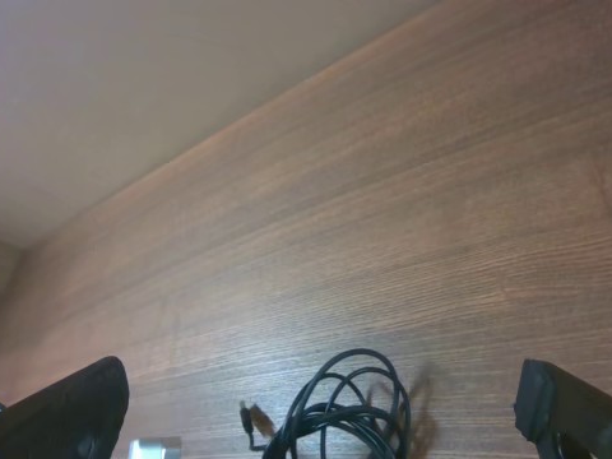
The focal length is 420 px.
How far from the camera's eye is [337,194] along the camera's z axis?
43.3cm

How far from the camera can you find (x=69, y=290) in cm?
73.6

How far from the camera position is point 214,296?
1.566 feet

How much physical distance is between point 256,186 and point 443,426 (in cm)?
35.8

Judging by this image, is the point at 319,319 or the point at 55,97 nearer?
the point at 319,319

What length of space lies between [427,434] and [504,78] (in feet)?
1.017

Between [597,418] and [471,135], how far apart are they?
33.2cm

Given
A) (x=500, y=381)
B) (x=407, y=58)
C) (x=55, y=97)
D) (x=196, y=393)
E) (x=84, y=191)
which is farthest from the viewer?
(x=84, y=191)

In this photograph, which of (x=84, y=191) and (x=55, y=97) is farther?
(x=84, y=191)

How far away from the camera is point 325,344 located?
352 mm

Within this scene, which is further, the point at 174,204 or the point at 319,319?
the point at 174,204

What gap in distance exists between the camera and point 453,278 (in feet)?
1.013

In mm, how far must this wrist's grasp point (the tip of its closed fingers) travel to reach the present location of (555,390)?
47

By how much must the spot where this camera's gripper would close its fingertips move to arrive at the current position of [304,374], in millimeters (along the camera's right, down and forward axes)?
(-6, 88, 257)

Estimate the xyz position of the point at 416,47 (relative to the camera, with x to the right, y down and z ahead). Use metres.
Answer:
(0.128, -0.209, 0.467)

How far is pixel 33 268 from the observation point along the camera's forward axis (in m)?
0.903

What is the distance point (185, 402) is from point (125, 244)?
346 mm

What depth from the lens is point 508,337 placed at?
10.46 inches

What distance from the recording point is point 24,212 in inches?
34.87

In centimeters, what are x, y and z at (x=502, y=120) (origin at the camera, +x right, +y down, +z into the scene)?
(17.1, -9.5, 34.8)

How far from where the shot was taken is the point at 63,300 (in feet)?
2.397

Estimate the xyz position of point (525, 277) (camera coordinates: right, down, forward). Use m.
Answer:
(0.152, 0.033, 0.276)

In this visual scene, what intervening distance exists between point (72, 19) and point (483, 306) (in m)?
0.591

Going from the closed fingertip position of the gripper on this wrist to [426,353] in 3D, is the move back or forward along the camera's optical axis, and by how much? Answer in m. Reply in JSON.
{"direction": "forward", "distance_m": 0.200}

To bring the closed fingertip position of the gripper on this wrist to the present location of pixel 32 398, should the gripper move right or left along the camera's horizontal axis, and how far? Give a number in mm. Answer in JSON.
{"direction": "left", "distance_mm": 51}

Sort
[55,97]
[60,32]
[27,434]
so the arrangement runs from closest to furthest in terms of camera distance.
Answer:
[27,434], [60,32], [55,97]

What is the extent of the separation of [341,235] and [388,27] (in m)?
0.301
